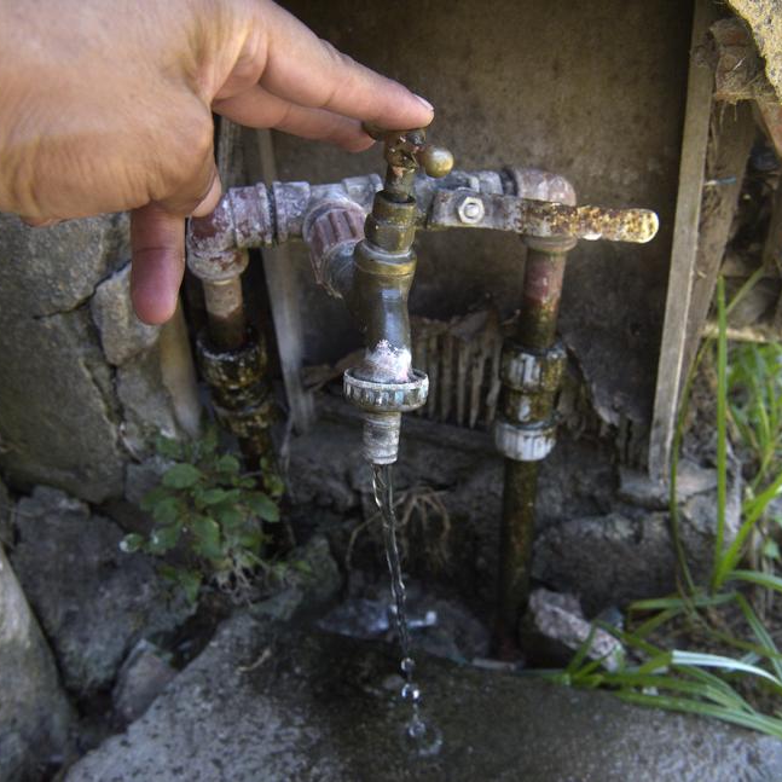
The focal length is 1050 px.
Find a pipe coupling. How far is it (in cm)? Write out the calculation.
Position in the image: (238, 386)
Edge pixels: (204, 335), (256, 432)
Apparent size = sqrt((256 - 204)**2 + (432 - 335)**2) = 110 px
Actual size ~ 7.6 cm
Depth = focal length * actual size / apparent size = 1050 * 7.6 / 110 = 72.5 cm
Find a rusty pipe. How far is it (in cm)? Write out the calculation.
Position in the image: (527, 422)
Edge pixels: (505, 654), (545, 241)
Apparent size = sqrt((545 - 505)**2 + (654 - 241)**2) = 415 px
Actual size ~ 27.8 cm
Depth = focal length * actual size / apparent size = 1050 * 27.8 / 415 = 70.3 cm
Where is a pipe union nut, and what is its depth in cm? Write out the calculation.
Position in the image: (331, 232)
Edge pixels: (313, 274), (346, 200)
Apparent size = sqrt((346 - 313)**2 + (274 - 200)**2) = 81 px
Actual size ~ 4.6 cm
Depth = focal length * actual size / apparent size = 1050 * 4.6 / 81 = 59.6 cm
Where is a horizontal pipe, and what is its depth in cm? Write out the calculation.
Position in the image: (299, 201)
Edge pixels: (186, 237), (560, 175)
Apparent size = sqrt((560 - 186)**2 + (237 - 175)**2) = 379 px
Actual size ~ 22.7 cm
Depth = focal length * actual size / apparent size = 1050 * 22.7 / 379 = 62.9 cm
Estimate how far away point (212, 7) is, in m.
0.454
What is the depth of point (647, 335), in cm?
72.5
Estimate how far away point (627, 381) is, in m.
0.748
